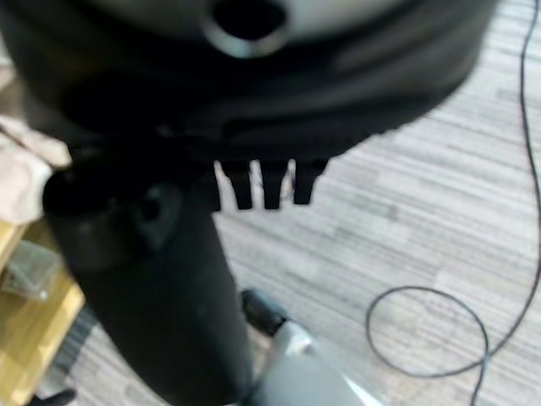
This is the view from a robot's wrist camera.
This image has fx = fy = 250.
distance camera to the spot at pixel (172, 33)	0.044 metres
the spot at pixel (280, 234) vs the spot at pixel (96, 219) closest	the spot at pixel (96, 219)
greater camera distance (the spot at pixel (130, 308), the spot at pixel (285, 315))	the spot at pixel (285, 315)
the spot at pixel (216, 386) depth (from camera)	0.124 metres
